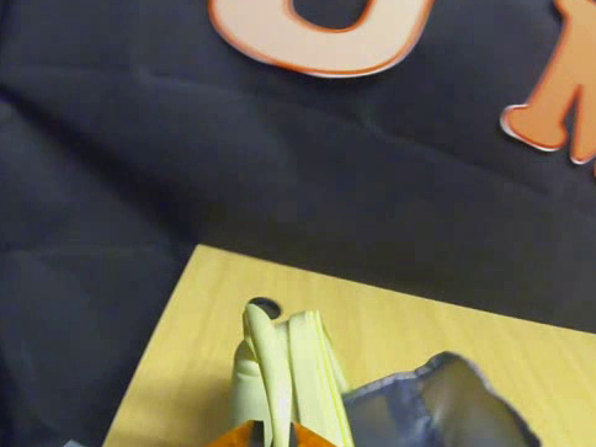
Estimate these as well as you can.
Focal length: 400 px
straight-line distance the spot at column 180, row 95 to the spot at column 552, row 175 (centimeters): 59
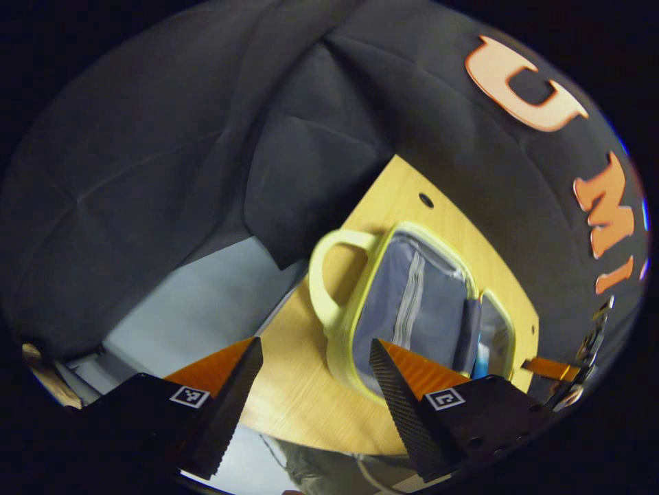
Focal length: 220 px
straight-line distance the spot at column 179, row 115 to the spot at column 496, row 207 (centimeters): 91
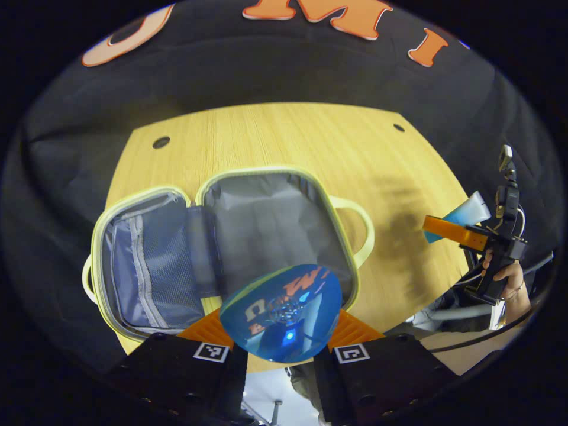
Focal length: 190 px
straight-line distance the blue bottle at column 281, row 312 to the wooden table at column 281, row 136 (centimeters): 49
